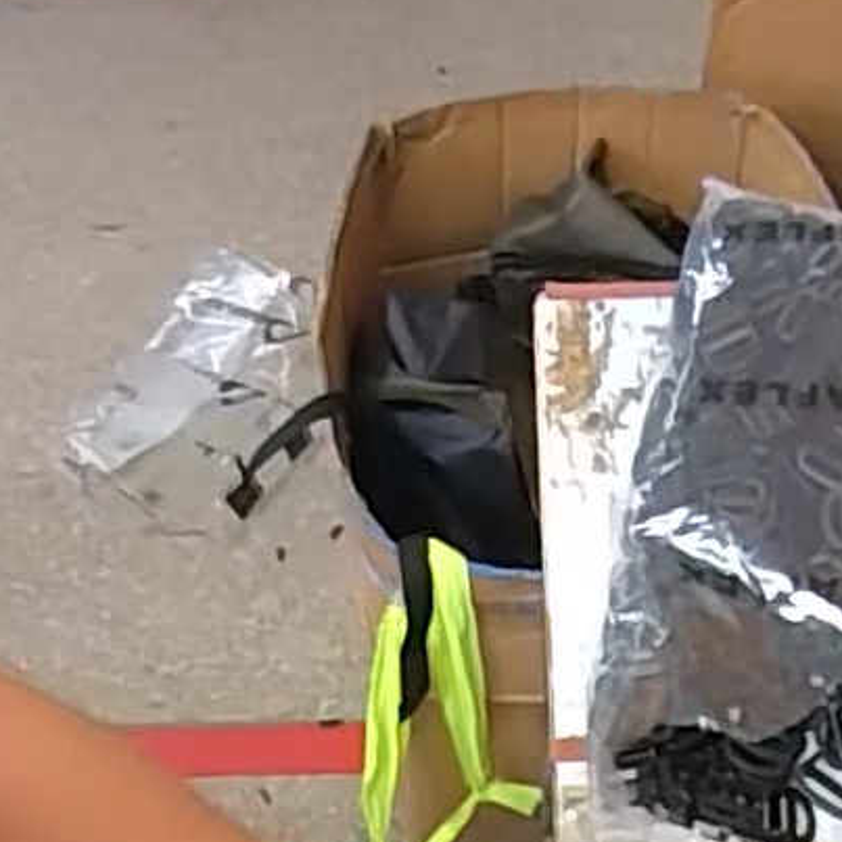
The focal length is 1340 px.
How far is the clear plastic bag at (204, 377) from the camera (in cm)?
160.4
